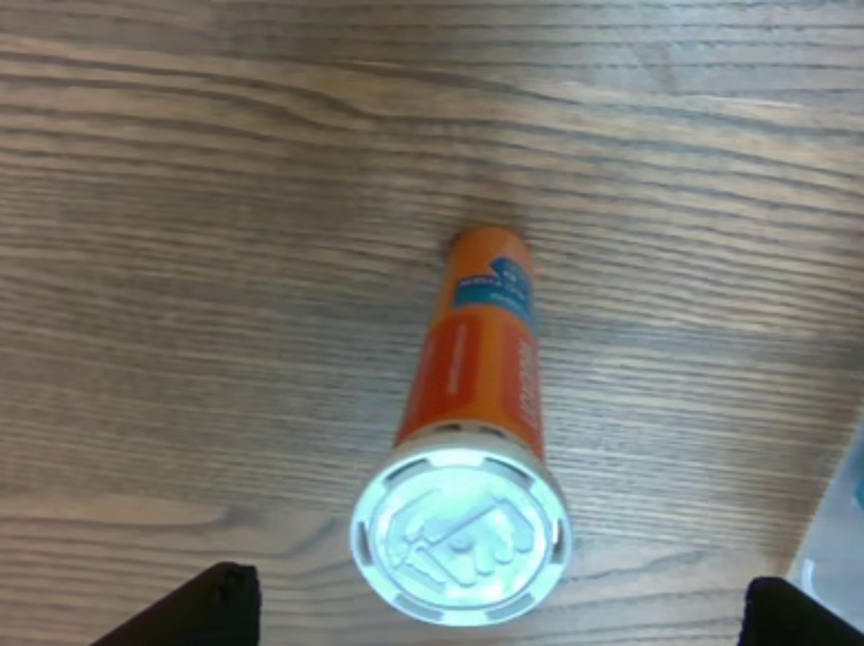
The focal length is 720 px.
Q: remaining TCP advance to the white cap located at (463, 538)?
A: Approx. 1.4cm.
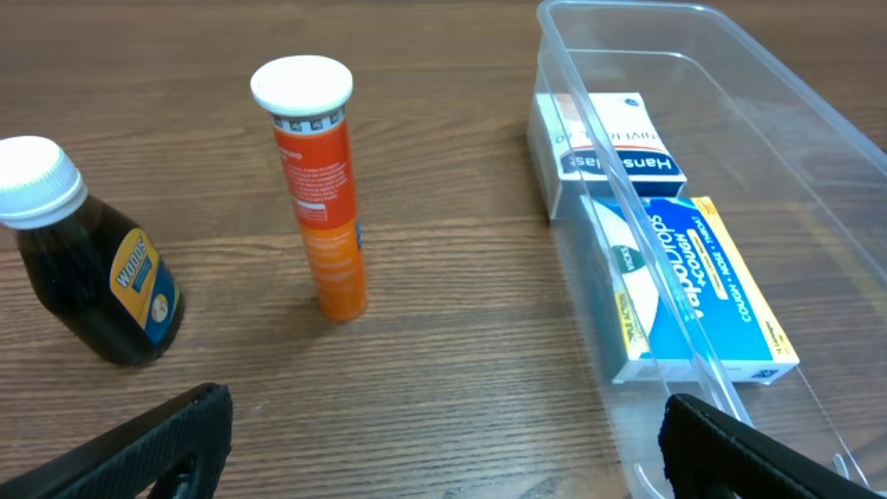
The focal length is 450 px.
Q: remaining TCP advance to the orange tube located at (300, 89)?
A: Approx. 8.9cm.
